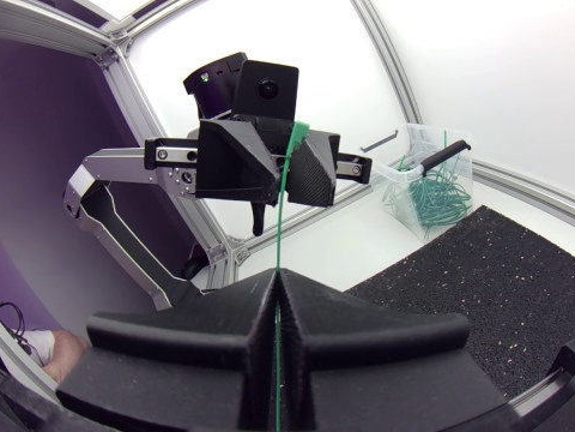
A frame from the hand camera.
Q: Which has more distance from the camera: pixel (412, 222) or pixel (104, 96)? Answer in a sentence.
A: It's pixel (104, 96).
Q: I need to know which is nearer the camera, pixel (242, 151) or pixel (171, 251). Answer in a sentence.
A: Pixel (242, 151) is nearer the lens.
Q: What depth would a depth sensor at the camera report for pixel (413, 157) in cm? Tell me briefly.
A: About 67.5 centimetres.
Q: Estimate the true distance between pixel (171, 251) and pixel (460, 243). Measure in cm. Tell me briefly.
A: Around 194.9 centimetres.
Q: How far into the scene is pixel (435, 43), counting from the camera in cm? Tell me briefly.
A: 48.9 centimetres.
